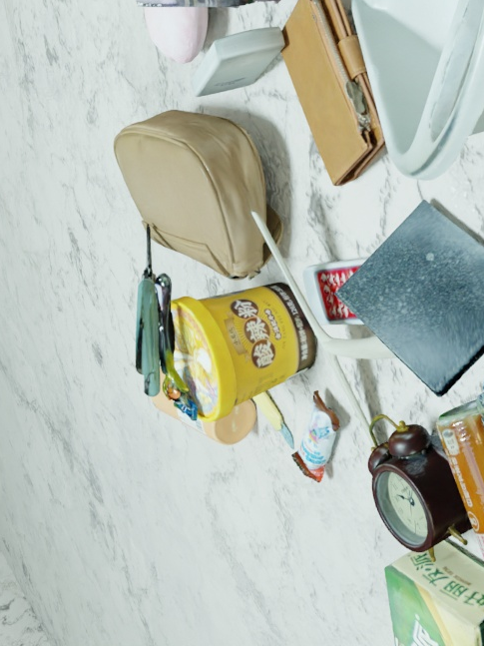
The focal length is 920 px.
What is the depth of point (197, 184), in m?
0.828
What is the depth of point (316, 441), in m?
0.877
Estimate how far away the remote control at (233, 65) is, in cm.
76.4
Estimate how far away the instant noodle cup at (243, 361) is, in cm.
87.1
